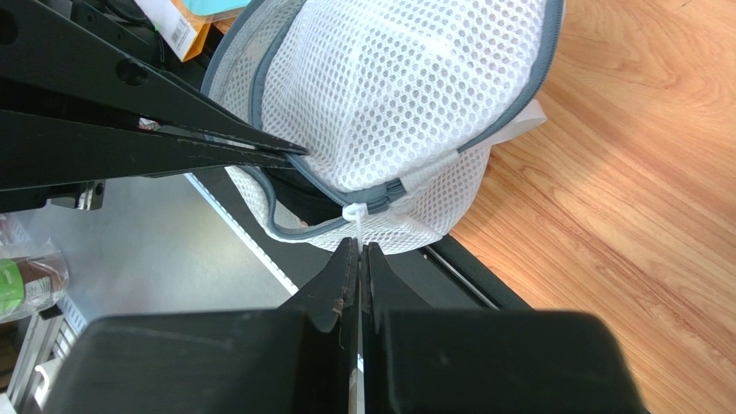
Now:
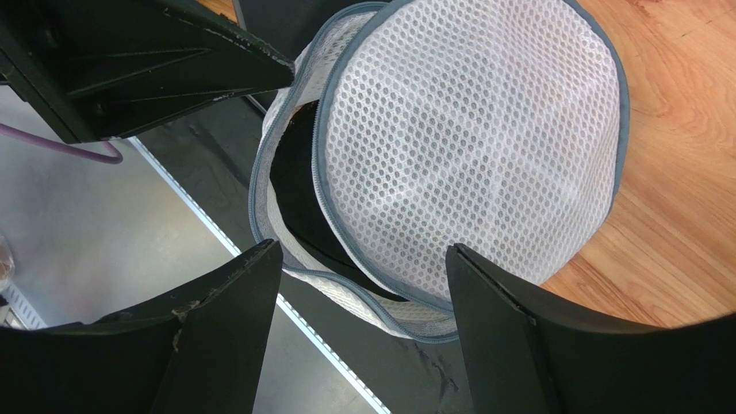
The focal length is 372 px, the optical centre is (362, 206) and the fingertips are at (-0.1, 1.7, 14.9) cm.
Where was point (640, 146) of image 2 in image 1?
[649, 119]
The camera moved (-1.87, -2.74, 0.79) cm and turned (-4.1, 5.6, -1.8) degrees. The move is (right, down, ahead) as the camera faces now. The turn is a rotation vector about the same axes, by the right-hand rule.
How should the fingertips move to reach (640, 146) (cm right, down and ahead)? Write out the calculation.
Same point in image 1: (649, 119)
Lens distortion: small
Without the rotation = (649, 119) rotated by (4.1, -5.6, 1.8) degrees = (602, 105)
Shift in y = 105 - 146 = -41 px
Pixels from centre = 105 - 206 = -101 px
Depth = (focal length · move down - pixels from centre · move ahead) / shift = (372 · (-2.74) - (-101) · 0.79) / (-41) = (-1019.28 - (-79.79)) / (-41) = -939.49 / (-41) = 22.9 cm
Right of the camera ≈ 17.3 cm
Down from the camera ≈ -3.7 cm
From the fingertips = (right, down, depth) - fingertips = (17.3, -3.7, 22.9) - (-0.1, 1.7, 14.9) = (17.4, -5.4, 8.0) cm
Is that point where the fingertips would close? no
